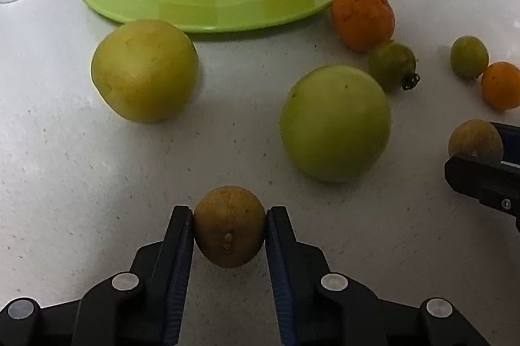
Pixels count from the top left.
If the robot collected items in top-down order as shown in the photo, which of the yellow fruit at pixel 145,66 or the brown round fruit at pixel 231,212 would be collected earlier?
the yellow fruit
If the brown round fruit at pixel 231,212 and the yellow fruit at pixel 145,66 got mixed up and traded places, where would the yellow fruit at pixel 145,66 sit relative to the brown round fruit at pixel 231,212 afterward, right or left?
right
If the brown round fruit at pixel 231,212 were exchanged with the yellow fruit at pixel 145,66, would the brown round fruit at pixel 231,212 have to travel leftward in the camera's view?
yes
